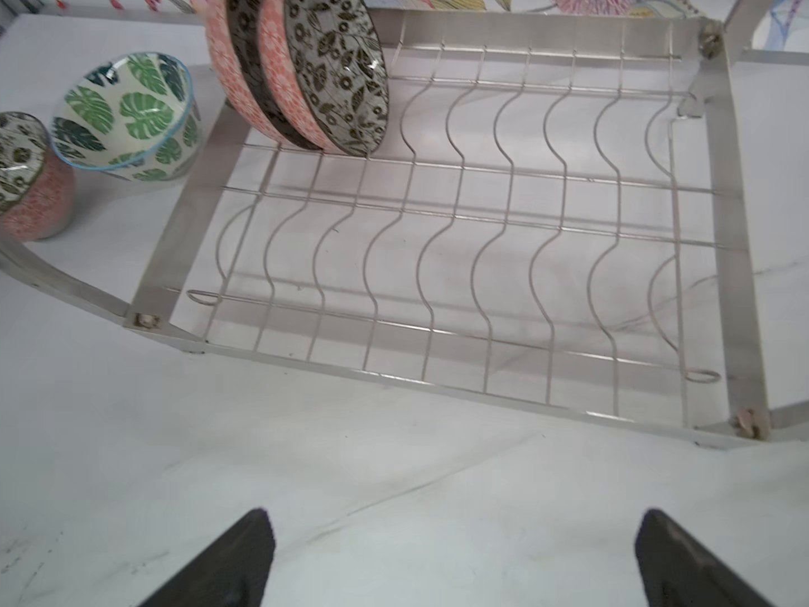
TCP to the dish rack at 519,261 along tool axis	212 mm
the dish rack at 519,261 left-right relation to gripper	right
